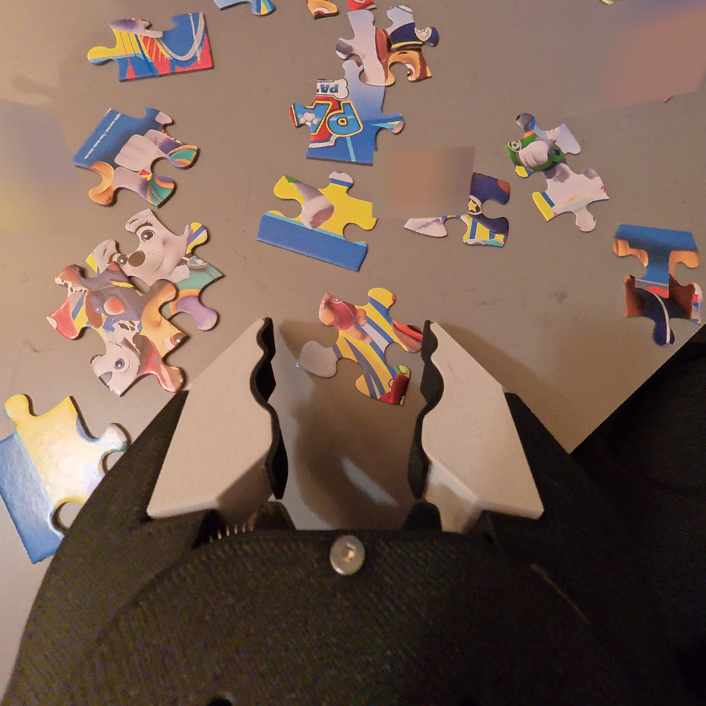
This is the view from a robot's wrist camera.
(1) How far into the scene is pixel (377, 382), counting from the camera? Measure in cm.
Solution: Roughly 15.4cm.
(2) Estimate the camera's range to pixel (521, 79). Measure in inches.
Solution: Close to 7.6in.
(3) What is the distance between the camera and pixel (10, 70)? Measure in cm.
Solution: Around 17.7cm.
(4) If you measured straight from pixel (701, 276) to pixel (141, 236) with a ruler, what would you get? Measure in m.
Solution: The distance is about 0.322m.
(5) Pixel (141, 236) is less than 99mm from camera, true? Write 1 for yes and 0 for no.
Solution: 0
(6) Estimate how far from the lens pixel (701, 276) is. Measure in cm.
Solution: It's roughly 17.4cm from the lens.
